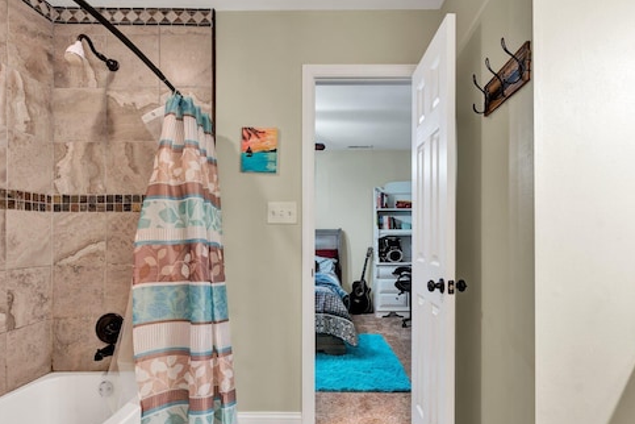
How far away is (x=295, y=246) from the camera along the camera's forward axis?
8.01 feet

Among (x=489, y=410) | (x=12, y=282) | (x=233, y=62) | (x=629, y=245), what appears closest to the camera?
(x=629, y=245)

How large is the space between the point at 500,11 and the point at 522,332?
1.19 metres

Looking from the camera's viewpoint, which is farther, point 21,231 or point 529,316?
point 21,231

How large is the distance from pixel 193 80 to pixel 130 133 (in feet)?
1.62

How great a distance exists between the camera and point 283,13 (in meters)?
2.52

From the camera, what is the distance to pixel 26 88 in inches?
89.9

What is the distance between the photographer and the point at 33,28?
2.38 m

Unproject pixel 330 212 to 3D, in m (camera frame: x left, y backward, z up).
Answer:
(-0.23, -6.60, -0.02)

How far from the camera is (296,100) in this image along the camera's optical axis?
249 centimetres

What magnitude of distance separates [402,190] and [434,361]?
466 centimetres

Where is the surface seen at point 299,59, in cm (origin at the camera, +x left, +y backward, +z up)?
(11, -250, 91)

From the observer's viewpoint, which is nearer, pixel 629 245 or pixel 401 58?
pixel 629 245

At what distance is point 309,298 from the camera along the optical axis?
241cm

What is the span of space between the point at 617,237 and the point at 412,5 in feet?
5.98

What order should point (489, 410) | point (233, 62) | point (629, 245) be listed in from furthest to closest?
point (233, 62) → point (489, 410) → point (629, 245)

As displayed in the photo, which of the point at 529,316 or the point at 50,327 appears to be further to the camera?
the point at 50,327

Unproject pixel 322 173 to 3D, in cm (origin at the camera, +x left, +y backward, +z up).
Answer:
(-10, -660, 61)

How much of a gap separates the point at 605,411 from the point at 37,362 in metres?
2.72

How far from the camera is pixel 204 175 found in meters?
2.08

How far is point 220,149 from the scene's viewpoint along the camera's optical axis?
8.20ft

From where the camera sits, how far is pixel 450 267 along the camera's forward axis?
5.45ft

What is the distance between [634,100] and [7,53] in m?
2.74
